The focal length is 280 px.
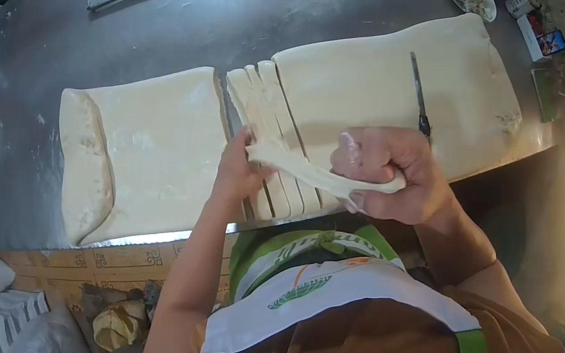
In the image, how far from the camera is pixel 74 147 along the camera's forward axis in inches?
21.53

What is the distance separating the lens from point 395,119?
0.59 meters

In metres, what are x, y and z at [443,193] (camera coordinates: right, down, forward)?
(0.156, 0.018, 0.233)

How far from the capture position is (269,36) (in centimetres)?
62.4

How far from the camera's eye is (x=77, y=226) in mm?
550

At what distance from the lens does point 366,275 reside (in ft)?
0.77

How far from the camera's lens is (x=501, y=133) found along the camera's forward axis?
0.63 meters

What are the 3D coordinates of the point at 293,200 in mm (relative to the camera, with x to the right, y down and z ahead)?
(24, 51, 590)

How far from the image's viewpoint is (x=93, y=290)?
1.40m

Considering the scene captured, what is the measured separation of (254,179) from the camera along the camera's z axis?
0.55 m

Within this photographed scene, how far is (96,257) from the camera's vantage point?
142.7 centimetres

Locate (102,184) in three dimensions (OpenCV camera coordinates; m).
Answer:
(-0.431, 0.026, 0.558)
